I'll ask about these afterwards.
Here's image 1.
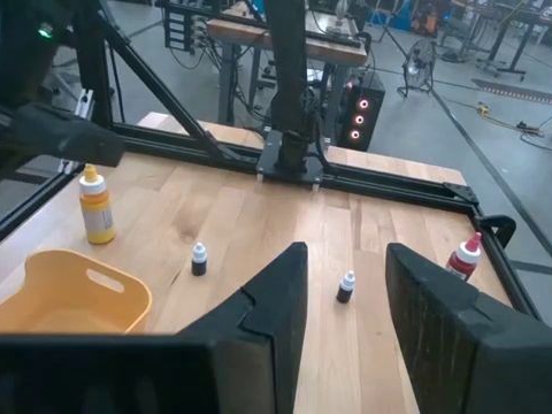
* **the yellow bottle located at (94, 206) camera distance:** 49 centimeters
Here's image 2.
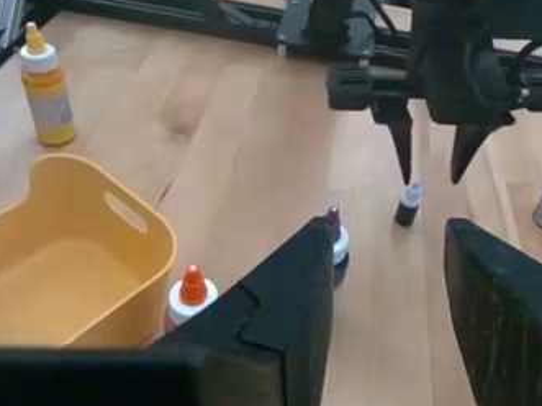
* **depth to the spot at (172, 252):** 35 centimeters
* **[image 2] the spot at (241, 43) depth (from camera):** 70 centimeters
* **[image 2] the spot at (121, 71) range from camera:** 63 centimeters
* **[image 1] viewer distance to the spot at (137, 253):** 52 centimeters
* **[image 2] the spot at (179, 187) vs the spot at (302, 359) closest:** the spot at (302, 359)
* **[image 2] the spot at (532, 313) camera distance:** 6 centimeters
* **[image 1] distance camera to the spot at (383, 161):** 86 centimeters
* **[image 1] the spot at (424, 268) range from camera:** 8 centimeters
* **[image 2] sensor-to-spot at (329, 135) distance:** 57 centimeters
